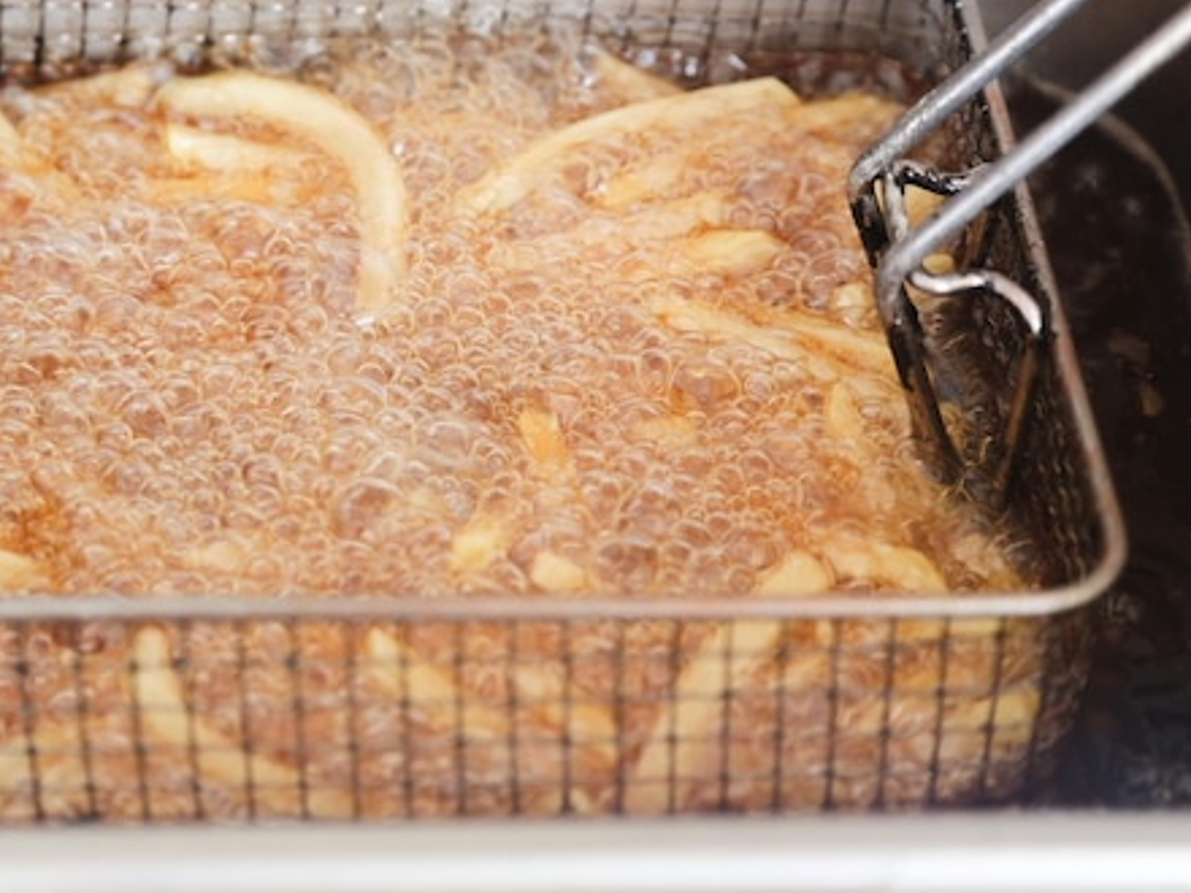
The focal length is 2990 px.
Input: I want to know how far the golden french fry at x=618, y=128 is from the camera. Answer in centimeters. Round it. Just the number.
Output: 51
